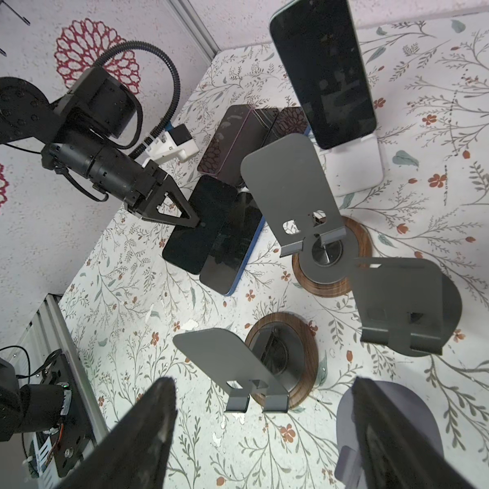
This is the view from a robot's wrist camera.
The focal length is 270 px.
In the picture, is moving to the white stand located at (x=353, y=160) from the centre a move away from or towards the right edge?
towards

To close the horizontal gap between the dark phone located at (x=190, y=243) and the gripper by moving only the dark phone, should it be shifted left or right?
right

